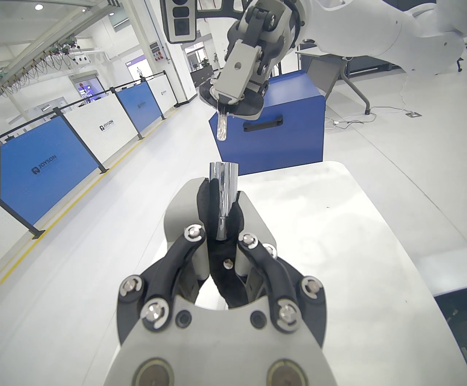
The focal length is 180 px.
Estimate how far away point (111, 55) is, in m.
4.85
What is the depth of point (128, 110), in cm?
385.9
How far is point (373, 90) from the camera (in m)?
2.49
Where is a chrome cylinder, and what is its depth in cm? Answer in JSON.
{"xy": [224, 173], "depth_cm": 11.8}
